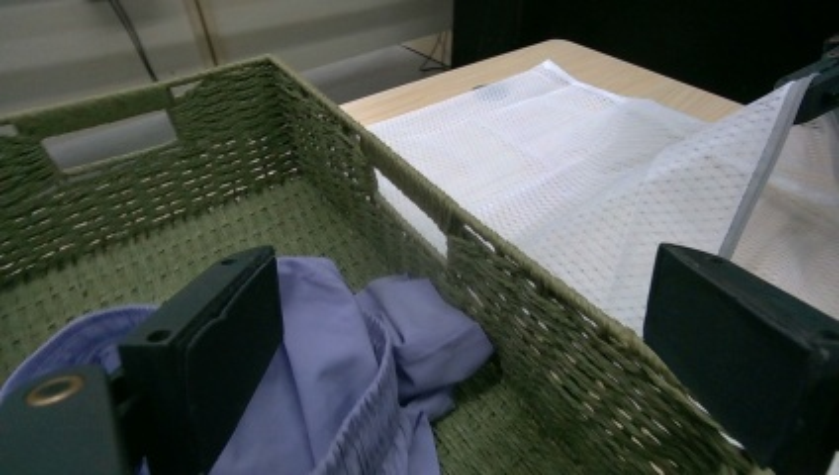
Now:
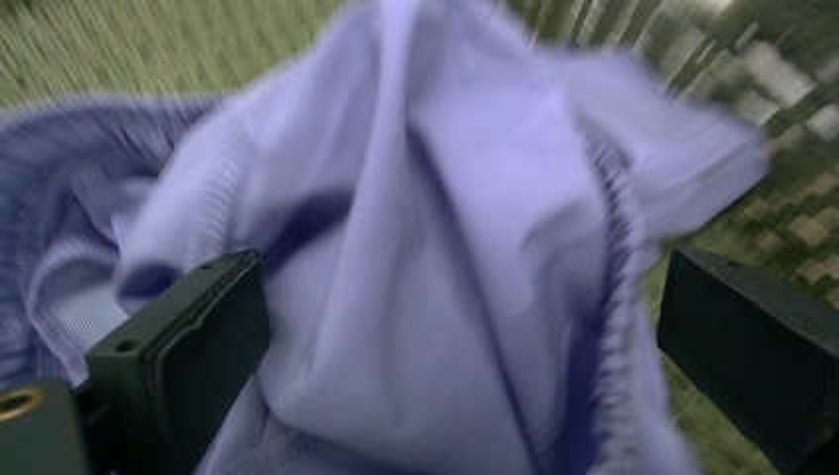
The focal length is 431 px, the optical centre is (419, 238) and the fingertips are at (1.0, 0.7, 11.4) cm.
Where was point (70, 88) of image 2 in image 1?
[113, 299]
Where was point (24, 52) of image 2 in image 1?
[93, 279]
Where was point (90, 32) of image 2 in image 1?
[135, 268]
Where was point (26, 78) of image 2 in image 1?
[89, 294]
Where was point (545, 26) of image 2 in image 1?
[397, 261]
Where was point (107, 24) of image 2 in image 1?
[146, 263]
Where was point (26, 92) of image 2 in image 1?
[87, 302]
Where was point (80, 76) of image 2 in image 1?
[121, 292]
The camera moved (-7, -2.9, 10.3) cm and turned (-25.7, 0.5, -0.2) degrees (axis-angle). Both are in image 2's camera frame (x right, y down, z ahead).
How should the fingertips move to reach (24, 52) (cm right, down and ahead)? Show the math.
Match in image 1: (93, 279)
Lens distortion: too large to triangulate
Depth ≈ 20.3 cm
Right of the camera ≈ -18.8 cm
Down from the camera ≈ -8.8 cm
From the fingertips = (right, down, depth) - fingertips = (-18.8, -8.8, 20.3) - (1.0, 0.7, 11.4) = (-19.8, -9.5, 8.9) cm
Is that point where the fingertips would close? no
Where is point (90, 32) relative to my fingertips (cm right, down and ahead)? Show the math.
Match in image 1: (135, 268)
Lens distortion: small, but the parallax is too slight for a reliable depth
Depth ≈ 20.9 cm
Right of the camera ≈ -16.2 cm
Down from the camera ≈ -10.1 cm
From the fingertips = (right, down, depth) - fingertips = (-16.2, -10.1, 20.9) - (1.0, 0.7, 11.4) = (-17.2, -10.8, 9.5) cm
Is that point where the fingertips would close? no
